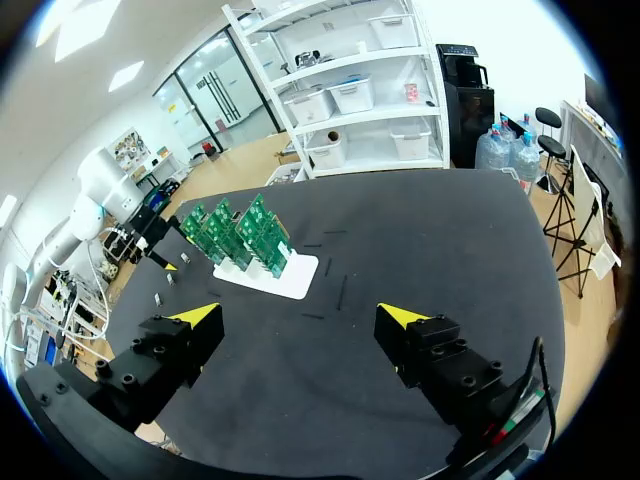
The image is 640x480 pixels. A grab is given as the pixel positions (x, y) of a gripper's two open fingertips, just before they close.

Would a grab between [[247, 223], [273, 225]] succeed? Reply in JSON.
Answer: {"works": true}

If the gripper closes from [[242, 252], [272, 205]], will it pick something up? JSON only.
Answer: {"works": true}

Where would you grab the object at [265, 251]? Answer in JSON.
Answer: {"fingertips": [[238, 251], [275, 204]]}

